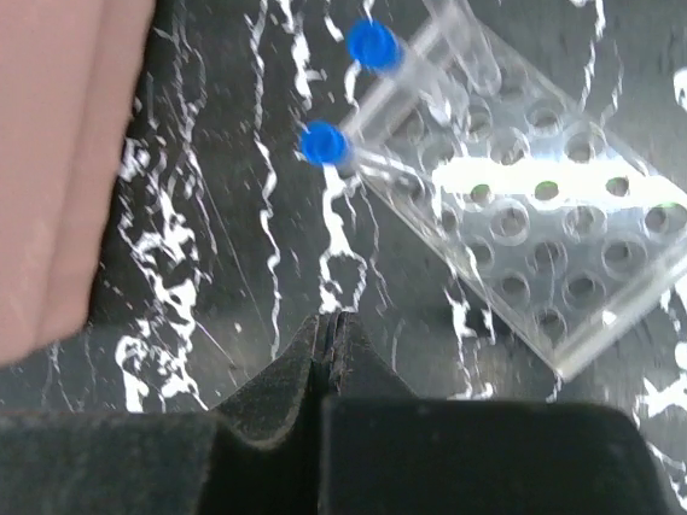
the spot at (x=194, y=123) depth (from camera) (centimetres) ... 29
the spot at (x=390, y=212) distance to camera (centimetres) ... 25
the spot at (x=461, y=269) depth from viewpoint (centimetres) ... 24
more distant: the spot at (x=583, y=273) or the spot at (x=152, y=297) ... spot at (x=152, y=297)
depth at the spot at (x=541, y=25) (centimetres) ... 22
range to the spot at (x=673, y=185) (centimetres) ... 20
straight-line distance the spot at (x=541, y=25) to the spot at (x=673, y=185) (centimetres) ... 9
